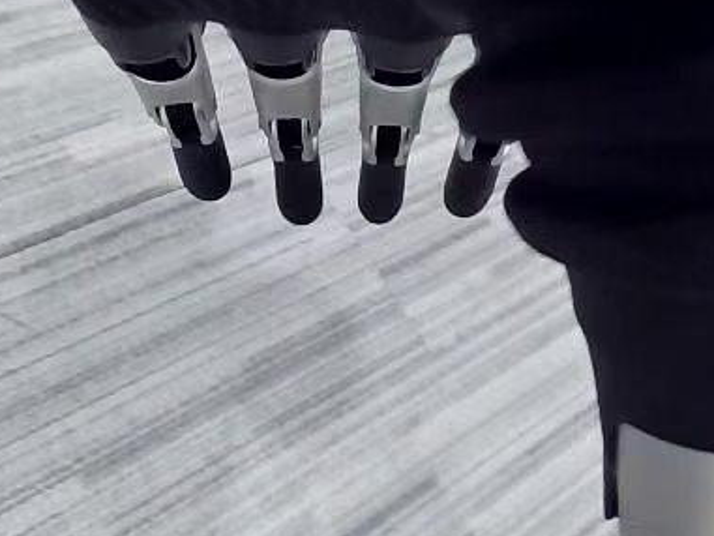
The spot at pixel <64, 475> has a depth from the camera of 21.4 inches.
From the spot at pixel <81, 525> to the spot at pixel <295, 312> it is 11.1 inches.
Between the spot at pixel <295, 312> and the spot at pixel <70, 516>, the one more in the foreground is the spot at pixel <70, 516>.
From the lens, the spot at pixel <177, 298> is about 24.8 inches away.
The spot at pixel <308, 450> lies at roughly 23.0 inches from the camera.
Measured point to point, the spot at pixel <177, 298> and the spot at pixel <70, 516> are 8.9 inches apart.
